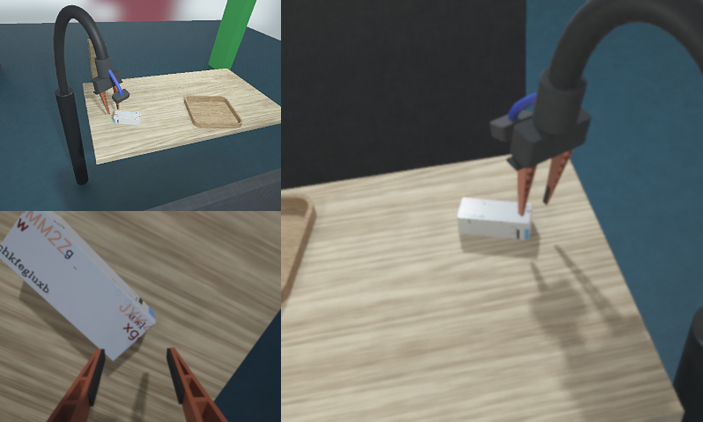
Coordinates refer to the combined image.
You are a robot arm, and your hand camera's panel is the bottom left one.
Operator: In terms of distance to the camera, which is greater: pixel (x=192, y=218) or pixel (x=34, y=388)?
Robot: It would be pixel (x=34, y=388).
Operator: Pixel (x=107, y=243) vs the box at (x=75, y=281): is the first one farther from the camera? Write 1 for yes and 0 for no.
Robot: 1
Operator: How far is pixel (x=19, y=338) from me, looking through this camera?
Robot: Roughly 17.3 cm from the viewpoint.
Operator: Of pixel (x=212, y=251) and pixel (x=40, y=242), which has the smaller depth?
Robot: Pretty sure it's pixel (x=40, y=242).
